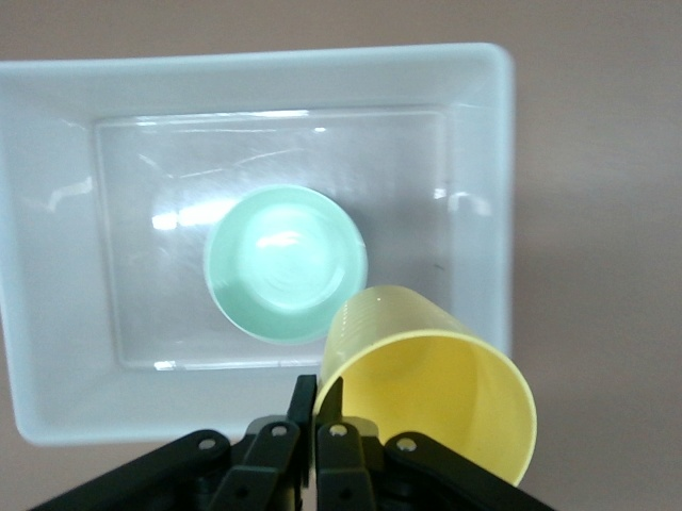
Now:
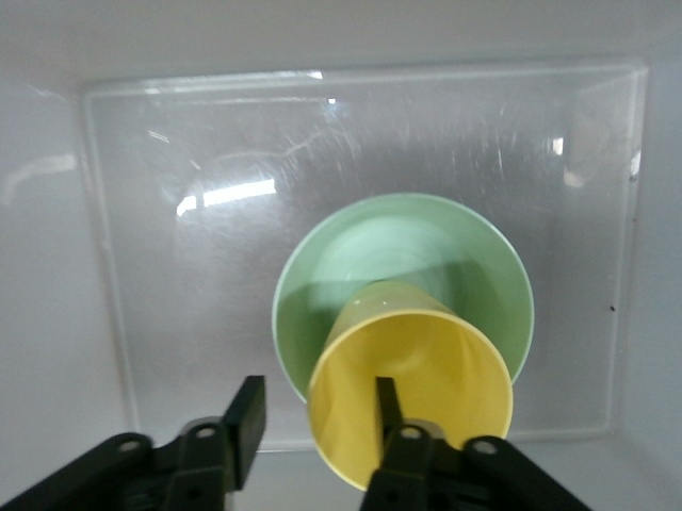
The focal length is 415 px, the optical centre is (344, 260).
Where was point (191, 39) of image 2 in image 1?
[159, 94]
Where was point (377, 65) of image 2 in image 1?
[280, 108]
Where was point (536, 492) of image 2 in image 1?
on the gripper
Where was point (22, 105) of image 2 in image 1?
[58, 131]
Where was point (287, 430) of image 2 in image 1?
[223, 353]
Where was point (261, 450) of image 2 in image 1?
[205, 368]
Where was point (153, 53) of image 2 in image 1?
[138, 101]
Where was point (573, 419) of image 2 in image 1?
hidden
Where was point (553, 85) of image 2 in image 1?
[392, 121]
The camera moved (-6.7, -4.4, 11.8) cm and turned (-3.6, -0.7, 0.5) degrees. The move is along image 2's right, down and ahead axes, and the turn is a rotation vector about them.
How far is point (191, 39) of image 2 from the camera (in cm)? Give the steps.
In image 1: (159, 94)
Lens distortion: small
With the camera's turn undone = (159, 94) rotated by (3.6, 0.7, -0.5) degrees = (158, 66)
Disparity in x = 158 - 191 = -33 px
Pixels from centre = 158 - 344 = -186 px
Depth = (focal length * move right - pixels from centre * move ahead) / disparity = (415 * (-6.7) - (-186) * 11.8) / (-33) = (-2780.5 - (-2194.8)) / (-33) = -585.7 / (-33) = 17.7 cm
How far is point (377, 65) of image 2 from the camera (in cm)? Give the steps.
In image 1: (280, 108)
Lens distortion: small
With the camera's turn undone = (280, 108) rotated by (3.6, 0.7, -0.5) degrees = (282, 79)
Disparity in x = 282 - 377 = -95 px
Pixels from centre = 282 - 344 = -62 px
Depth = (focal length * move right - pixels from centre * move ahead) / disparity = (415 * (-6.7) - (-62) * 11.8) / (-95) = (-2780.5 - (-731.6)) / (-95) = -2048.9 / (-95) = 21.6 cm
